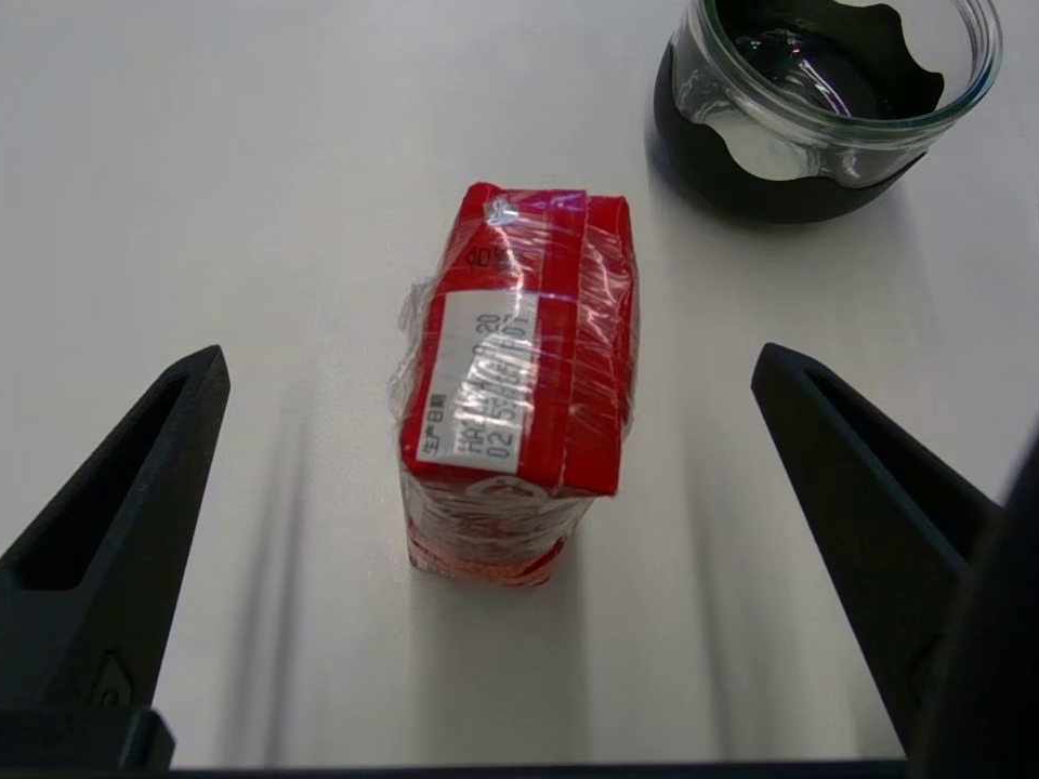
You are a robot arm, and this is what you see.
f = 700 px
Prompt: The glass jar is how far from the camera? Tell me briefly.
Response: The scene depth at the glass jar is 16.9 cm.

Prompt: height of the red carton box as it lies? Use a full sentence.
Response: As it sits, the red carton box is 9.1 cm tall.

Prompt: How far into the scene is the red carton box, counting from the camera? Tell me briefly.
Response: The red carton box sits 9.4 cm from the camera.

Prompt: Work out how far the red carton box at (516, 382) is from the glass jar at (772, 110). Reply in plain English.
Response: Straight-line distance, the red carton box at (516, 382) to the glass jar at (772, 110): 12.3 cm.

